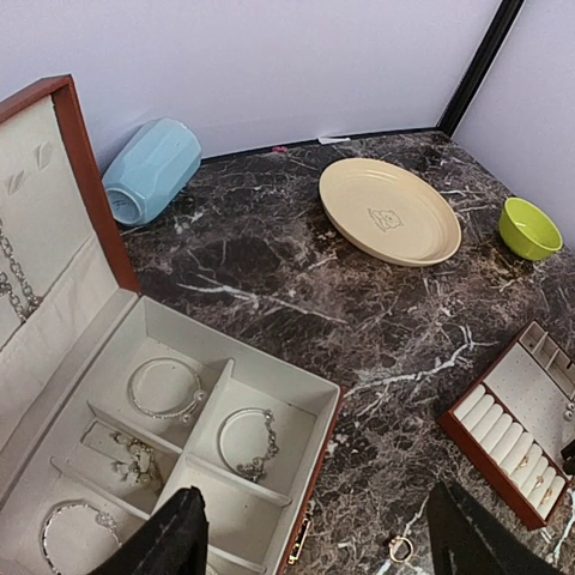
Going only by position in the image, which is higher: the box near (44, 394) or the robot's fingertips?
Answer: the box near (44, 394)
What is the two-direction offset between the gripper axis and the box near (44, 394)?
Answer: left 17.7 cm / down 6.8 cm
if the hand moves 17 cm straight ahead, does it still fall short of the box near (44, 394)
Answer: no
